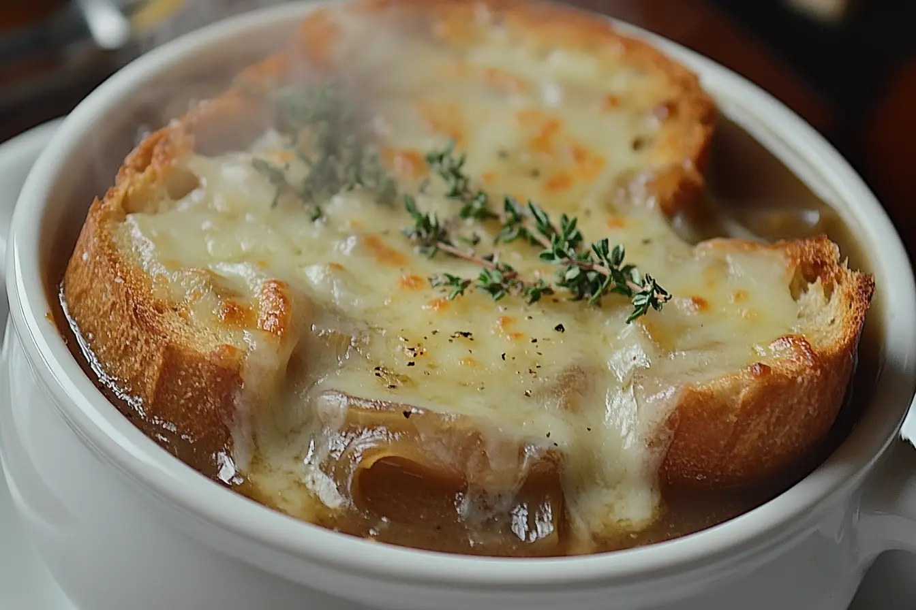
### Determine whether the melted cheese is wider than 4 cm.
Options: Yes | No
Yes

